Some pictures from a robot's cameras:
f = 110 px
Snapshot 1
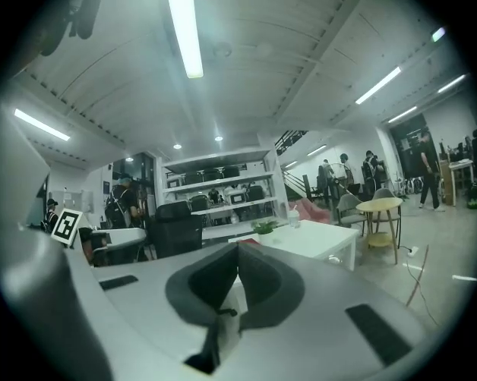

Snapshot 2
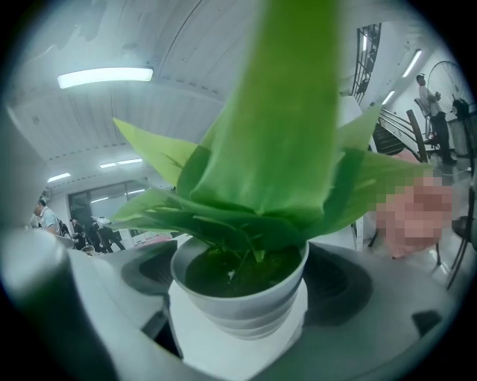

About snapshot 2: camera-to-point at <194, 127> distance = 2.57 m
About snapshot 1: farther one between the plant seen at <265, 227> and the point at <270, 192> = the point at <270, 192>
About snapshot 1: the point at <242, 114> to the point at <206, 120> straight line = 0.81 m
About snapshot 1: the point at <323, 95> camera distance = 1.67 m
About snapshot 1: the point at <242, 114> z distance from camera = 2.25 m
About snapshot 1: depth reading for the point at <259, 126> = 2.40 m
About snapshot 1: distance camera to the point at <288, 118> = 2.50 m
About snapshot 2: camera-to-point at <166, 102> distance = 1.57 m
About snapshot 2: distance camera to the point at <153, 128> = 2.07 m
